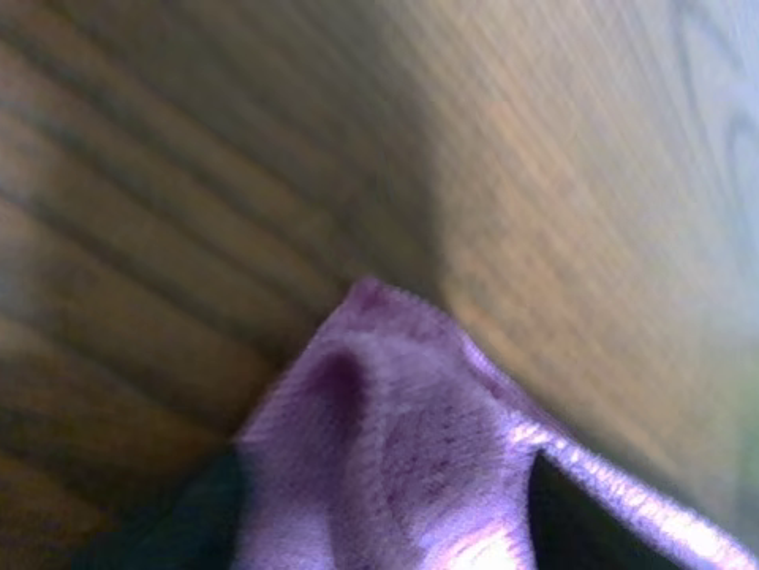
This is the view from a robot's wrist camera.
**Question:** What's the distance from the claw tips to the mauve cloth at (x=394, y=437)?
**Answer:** 0.014 m

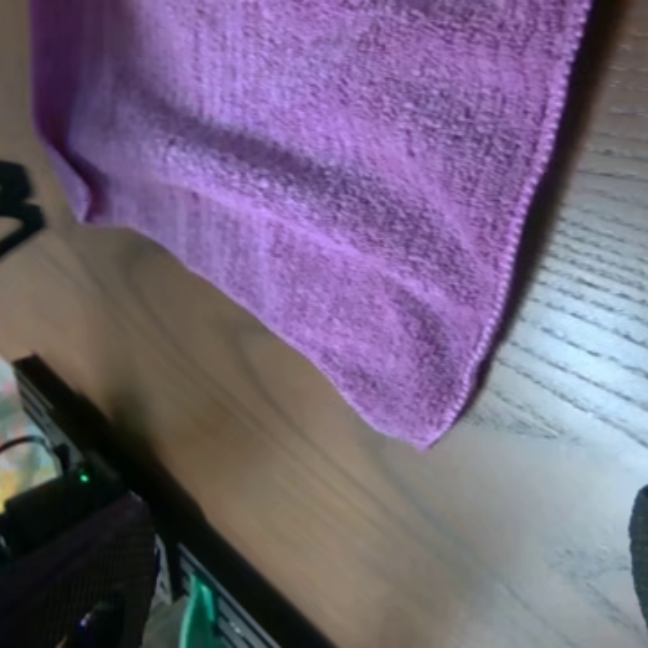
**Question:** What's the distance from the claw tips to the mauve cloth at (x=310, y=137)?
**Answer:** 0.166 m

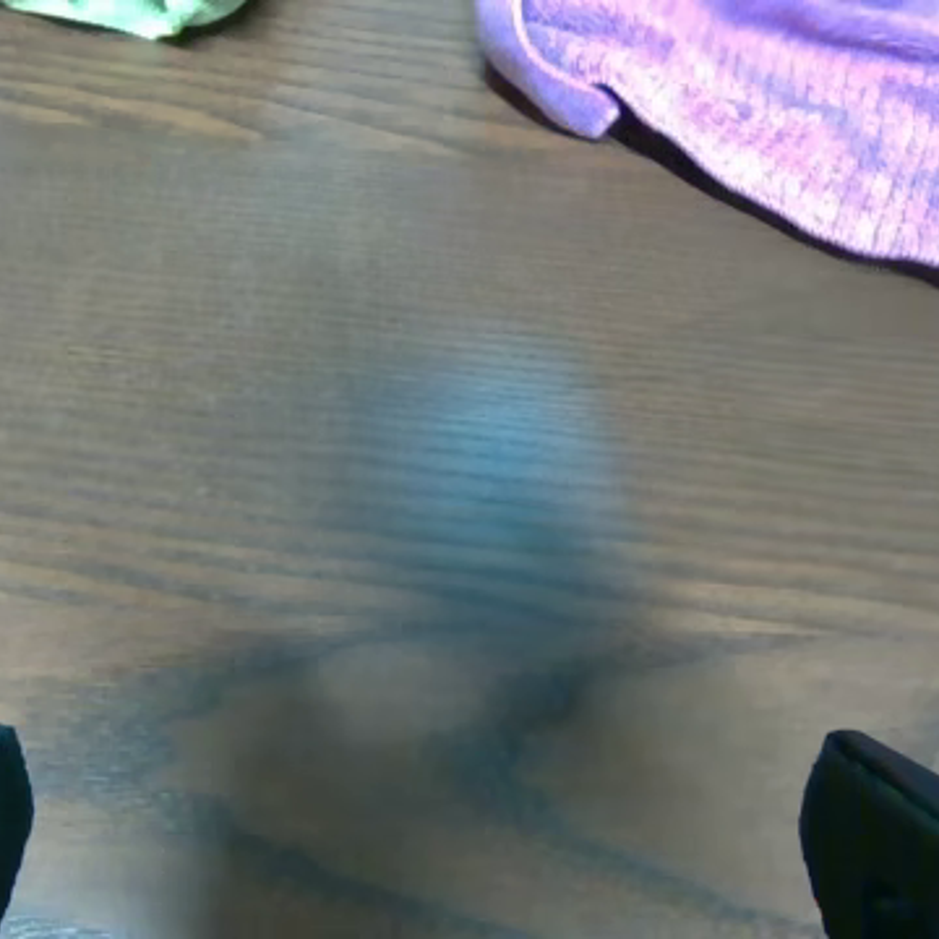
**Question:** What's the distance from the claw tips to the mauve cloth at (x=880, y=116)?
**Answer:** 0.344 m

